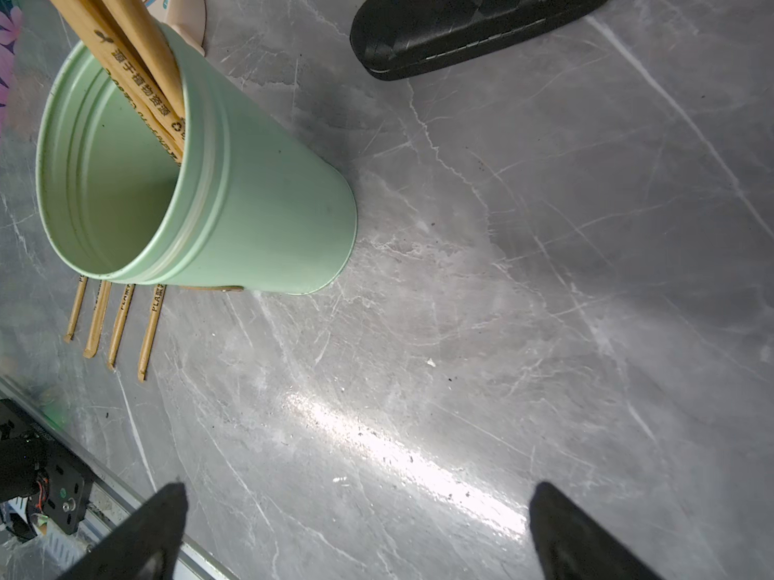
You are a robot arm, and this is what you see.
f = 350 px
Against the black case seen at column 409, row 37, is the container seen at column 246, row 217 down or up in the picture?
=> down
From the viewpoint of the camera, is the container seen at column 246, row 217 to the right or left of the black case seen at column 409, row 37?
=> left
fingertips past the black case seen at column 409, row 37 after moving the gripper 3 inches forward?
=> no
